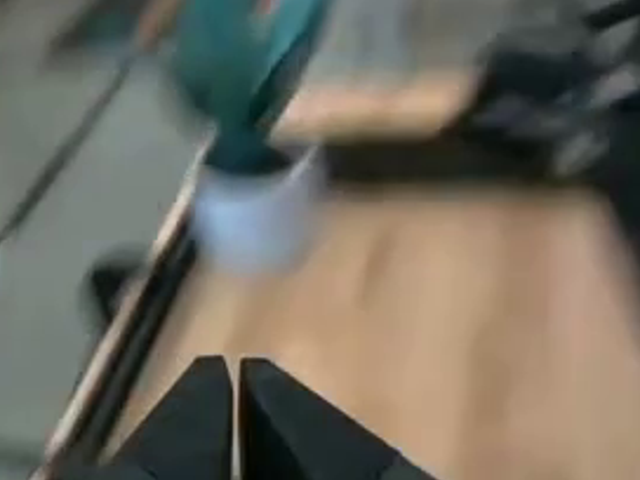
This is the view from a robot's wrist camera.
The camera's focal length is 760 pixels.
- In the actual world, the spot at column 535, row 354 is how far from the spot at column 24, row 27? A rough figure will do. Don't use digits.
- Three hundred fifty-six centimetres
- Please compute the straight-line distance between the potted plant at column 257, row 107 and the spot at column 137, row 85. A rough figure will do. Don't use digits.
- Two hundred forty-one centimetres
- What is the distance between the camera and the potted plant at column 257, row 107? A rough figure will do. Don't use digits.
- Fifty-four centimetres
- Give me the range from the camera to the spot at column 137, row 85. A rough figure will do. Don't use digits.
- Two hundred eighty-one centimetres
